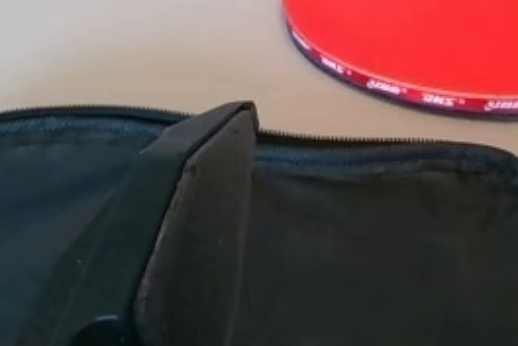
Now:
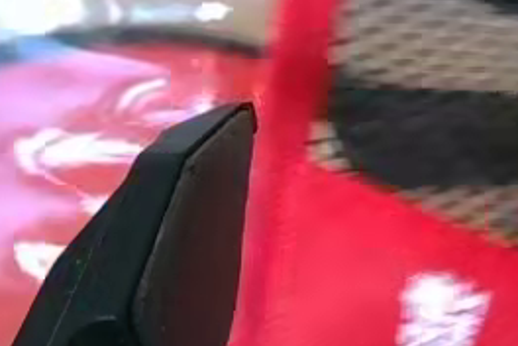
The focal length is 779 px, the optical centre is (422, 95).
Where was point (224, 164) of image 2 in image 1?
on the gripper
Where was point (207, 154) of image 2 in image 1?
on the gripper
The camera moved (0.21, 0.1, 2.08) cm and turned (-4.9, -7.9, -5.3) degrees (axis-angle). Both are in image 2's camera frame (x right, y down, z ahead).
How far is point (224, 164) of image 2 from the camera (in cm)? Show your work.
In image 1: it moves with the camera, so can't triangulate
Depth by eye ≈ 11.1 cm
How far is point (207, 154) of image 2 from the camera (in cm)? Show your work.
In image 1: it moves with the camera, so can't triangulate
Depth by eye ≈ 10.4 cm
